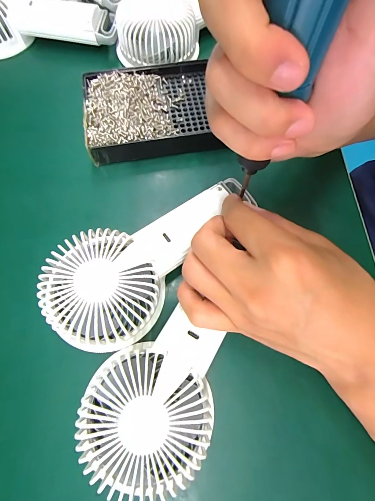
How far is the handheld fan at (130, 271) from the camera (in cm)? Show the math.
Edges: (45, 262), (239, 190)
True size ≈ 16.0 cm
Size in the image = √((239 - 45)² + (262 - 190)²) = 207 px
Focal length ≈ 260 px
Depth = focal length × true size / size in the image = 260 × 16.0 / 207 = 20.1 cm
